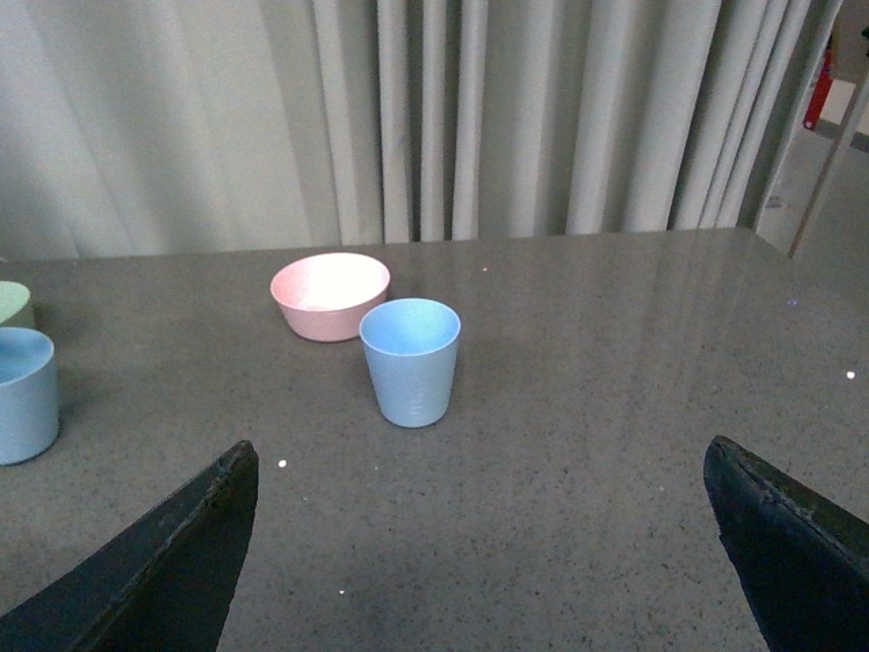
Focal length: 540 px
Q: Tell me if the pink bowl would slide into a 26 centimetres opening without touching the sides.
A: yes
Q: Tell me if the blue cup would slide into a 16 centimetres opening without touching the sides.
A: yes
Q: In terms of depth, which comes first from the camera: the blue cup or the grey table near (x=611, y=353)?
A: blue cup
Q: What would a ruler say the blue cup is, lengthwise (cm)? Leave out the unit.
A: 10.4
